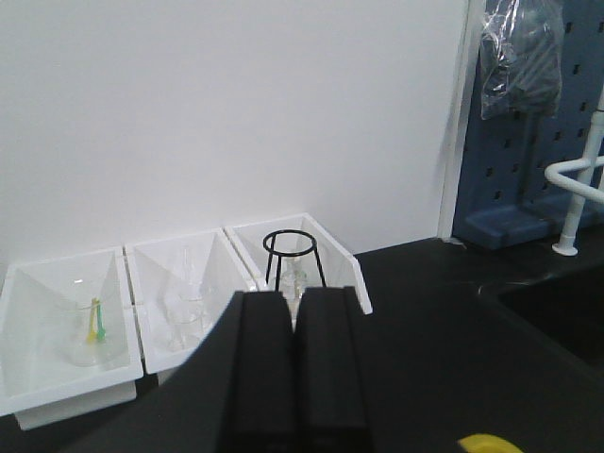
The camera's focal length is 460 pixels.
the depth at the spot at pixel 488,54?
80.7 cm
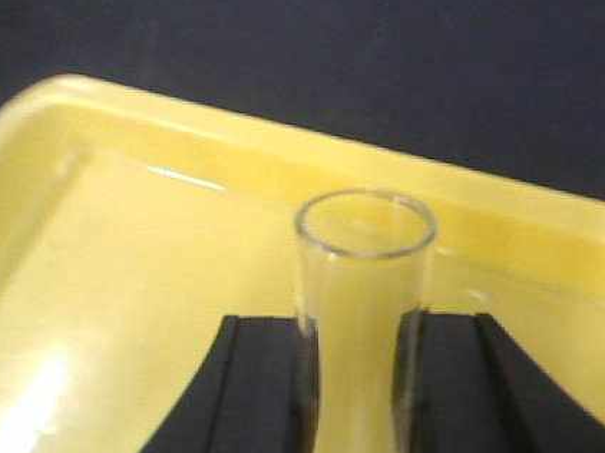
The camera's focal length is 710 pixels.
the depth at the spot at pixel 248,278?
30.1 cm
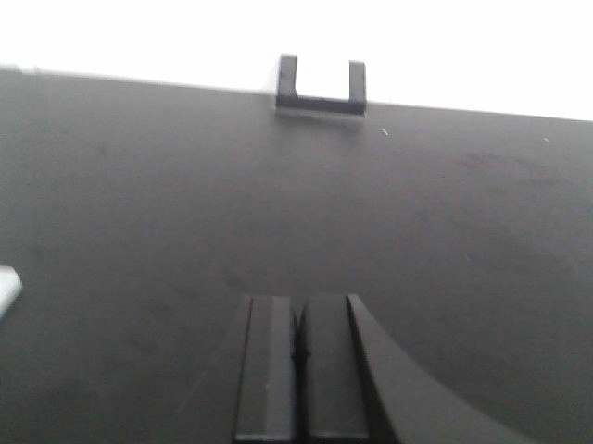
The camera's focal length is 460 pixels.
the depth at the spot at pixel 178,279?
36.9 cm
